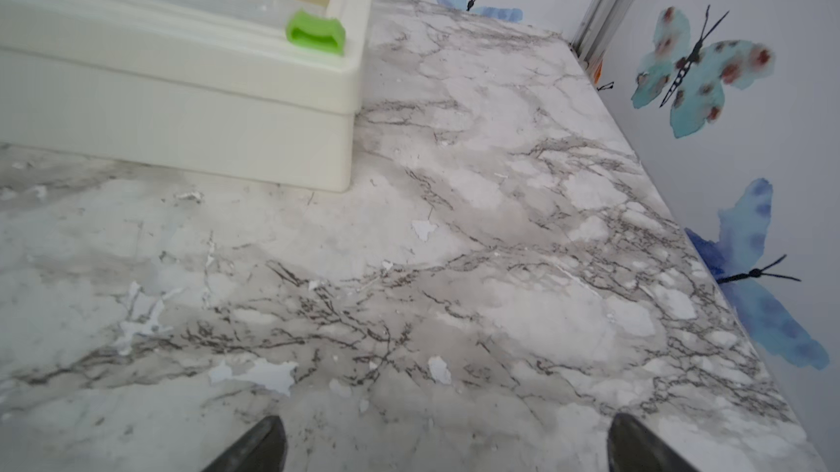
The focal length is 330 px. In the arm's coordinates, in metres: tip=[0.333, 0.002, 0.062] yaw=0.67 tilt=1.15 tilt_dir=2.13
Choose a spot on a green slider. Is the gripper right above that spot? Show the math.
Green slider: at (316, 33)
Going straight down, the gripper lands at: (409, 463)
Gap right in the image ≈ -0.062 m
Gap up in the image ≈ 0.127 m
Image right, in the arm's axes = (cos(yaw), sin(yaw)) = (cos(0.67), sin(0.67)) = (0.784, 0.621)
Image up, in the arm's axes = (-sin(yaw), cos(yaw)) = (-0.621, 0.784)
Move = gap right × image right + gap up × image up = -0.062 × (0.784, 0.621) + 0.127 × (-0.621, 0.784) = (-0.127, 0.061) m
Target = tip + move = (0.333, 0.002) + (-0.127, 0.061) = (0.206, 0.063) m
Distance to move = √((-0.127)² + 0.061²) = 0.141 m
Lined up (within 0.02 m)? 0.141 ≥ 0.02, so no
